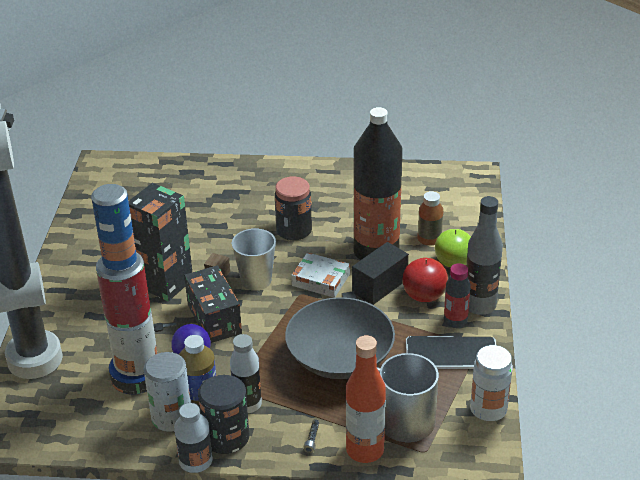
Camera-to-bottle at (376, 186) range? 2.08m
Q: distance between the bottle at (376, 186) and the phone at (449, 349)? 0.32m
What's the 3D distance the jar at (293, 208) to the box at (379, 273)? 0.23m
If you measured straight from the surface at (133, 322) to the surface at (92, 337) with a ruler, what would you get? 0.23m
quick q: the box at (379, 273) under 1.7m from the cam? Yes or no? No
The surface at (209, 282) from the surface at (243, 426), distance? 0.33m
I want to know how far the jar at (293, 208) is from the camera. 2.19m
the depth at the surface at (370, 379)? 1.71m
